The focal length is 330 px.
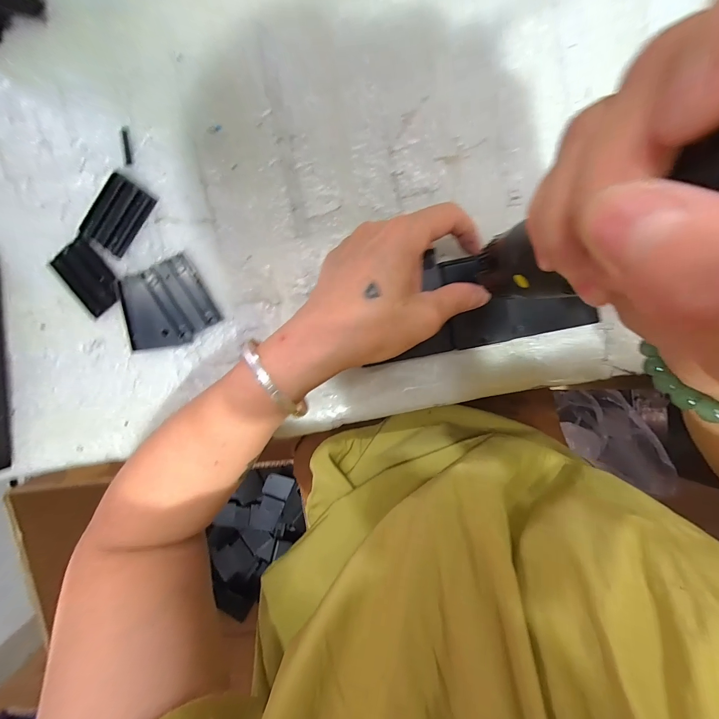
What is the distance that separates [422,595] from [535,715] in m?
0.052

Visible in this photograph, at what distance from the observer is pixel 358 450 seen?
35.9cm

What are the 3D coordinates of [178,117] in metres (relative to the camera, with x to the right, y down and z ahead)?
(-0.130, -0.174, 0.239)

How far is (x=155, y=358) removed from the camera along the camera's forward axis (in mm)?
258

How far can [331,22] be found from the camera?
0.232 metres

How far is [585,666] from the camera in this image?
0.421ft

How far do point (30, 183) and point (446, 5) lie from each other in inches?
12.78

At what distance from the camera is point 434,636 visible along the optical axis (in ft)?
0.462

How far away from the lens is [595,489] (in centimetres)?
19.7

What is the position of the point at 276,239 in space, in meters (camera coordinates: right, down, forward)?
(-0.062, -0.089, 0.248)

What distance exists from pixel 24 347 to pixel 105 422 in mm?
85

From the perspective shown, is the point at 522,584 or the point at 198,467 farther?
the point at 198,467

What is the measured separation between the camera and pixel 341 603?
168 millimetres

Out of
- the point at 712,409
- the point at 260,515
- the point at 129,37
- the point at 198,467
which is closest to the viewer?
the point at 712,409

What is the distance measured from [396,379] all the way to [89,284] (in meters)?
0.244

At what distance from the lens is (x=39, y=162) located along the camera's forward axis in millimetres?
247

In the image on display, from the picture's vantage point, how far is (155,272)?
0.790 ft

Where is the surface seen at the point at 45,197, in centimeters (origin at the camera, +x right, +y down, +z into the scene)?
(-23.8, -12.3, 25.1)

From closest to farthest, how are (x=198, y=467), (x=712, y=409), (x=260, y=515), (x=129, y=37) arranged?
1. (x=712, y=409)
2. (x=198, y=467)
3. (x=129, y=37)
4. (x=260, y=515)

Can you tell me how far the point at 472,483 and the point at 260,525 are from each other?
84.2 centimetres

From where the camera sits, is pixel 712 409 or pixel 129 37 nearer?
pixel 712 409

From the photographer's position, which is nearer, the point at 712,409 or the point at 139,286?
the point at 712,409

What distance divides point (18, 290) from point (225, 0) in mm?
264
